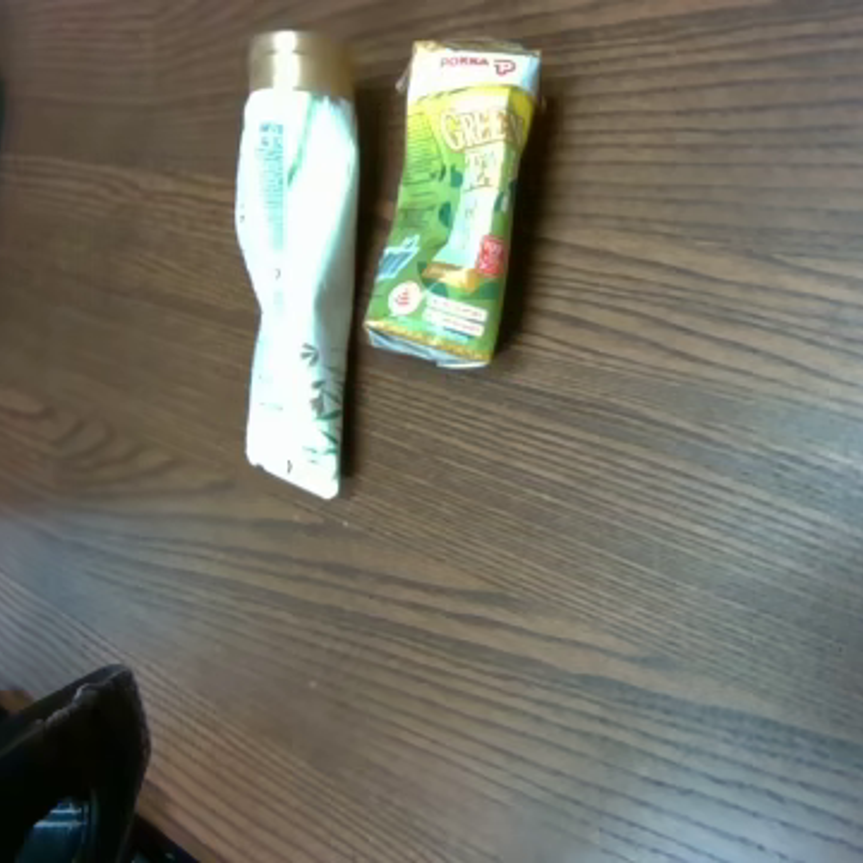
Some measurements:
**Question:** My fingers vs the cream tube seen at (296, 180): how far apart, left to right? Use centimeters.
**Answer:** left: 10.3 cm

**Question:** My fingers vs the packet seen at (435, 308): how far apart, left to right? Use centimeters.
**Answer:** left: 3.4 cm

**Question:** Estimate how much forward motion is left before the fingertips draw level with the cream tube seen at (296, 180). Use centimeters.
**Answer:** approx. 29.7 cm

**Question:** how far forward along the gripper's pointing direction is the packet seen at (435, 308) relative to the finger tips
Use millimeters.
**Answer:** approx. 238 mm

